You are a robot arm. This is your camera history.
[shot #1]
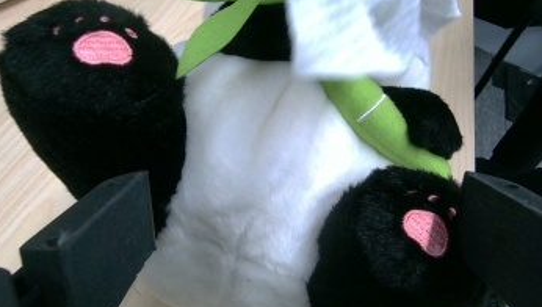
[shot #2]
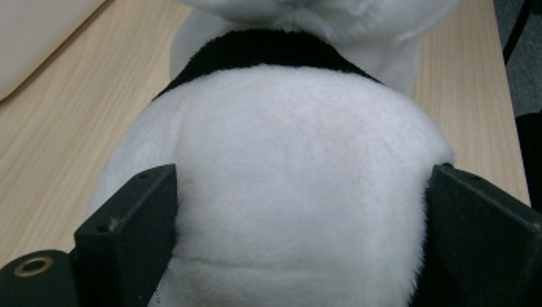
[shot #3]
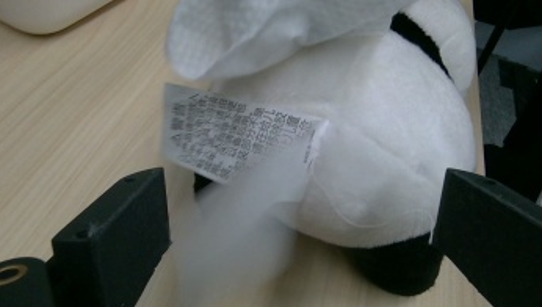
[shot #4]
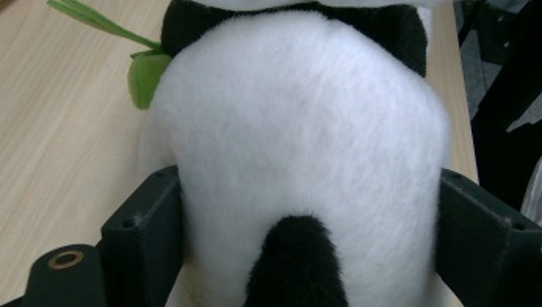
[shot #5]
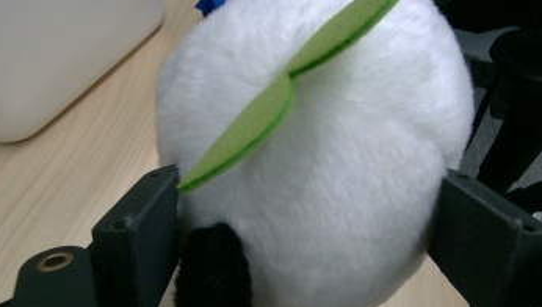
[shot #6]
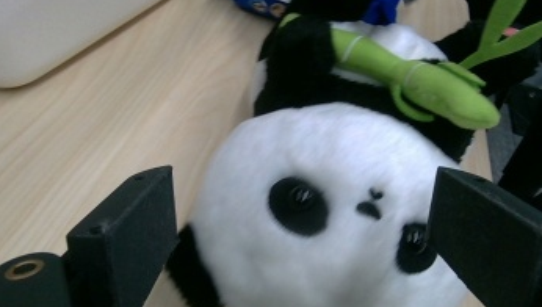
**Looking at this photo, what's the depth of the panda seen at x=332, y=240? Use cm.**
12.5 cm

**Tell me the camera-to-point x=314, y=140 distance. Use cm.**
14.4 cm

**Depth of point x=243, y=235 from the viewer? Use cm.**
13.7 cm

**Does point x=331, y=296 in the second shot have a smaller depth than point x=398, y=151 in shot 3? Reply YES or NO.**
YES

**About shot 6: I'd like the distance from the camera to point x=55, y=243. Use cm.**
21.4 cm

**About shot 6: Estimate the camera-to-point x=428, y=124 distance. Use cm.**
16.3 cm

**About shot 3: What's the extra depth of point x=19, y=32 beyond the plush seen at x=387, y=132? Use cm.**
18.0 cm

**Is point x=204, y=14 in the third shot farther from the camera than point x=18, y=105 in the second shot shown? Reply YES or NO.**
NO

